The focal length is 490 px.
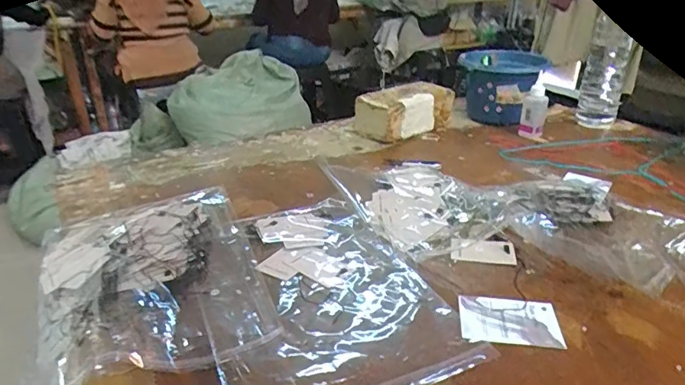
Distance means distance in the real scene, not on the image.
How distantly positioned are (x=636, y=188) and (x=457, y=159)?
0.29 metres

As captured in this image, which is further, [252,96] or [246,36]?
[246,36]

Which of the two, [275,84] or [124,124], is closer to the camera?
[275,84]

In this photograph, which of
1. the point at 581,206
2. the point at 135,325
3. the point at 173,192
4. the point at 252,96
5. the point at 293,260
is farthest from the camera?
the point at 252,96

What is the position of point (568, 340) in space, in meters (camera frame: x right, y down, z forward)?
(0.228, 0.150, 0.495)

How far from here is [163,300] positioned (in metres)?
0.53

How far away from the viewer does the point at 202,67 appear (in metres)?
2.16

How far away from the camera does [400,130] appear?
3.136 ft

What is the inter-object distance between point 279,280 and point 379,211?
197mm

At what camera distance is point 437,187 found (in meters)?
0.73

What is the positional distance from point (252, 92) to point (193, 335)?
1.65m

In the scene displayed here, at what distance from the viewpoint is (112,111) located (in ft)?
7.91

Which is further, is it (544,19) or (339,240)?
(544,19)

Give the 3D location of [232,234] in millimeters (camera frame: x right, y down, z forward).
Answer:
(-148, 56, 662)

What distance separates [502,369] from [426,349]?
0.236 feet

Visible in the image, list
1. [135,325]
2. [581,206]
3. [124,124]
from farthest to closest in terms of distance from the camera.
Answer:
[124,124] → [581,206] → [135,325]

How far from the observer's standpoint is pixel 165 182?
0.82m

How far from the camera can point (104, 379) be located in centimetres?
44.3

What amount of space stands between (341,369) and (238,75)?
172.4 cm

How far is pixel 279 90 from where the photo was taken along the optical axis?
213.2 cm

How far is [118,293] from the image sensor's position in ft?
1.77

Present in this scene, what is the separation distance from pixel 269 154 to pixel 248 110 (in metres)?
1.22

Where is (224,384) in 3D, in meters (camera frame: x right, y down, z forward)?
(-0.107, 0.173, 0.442)
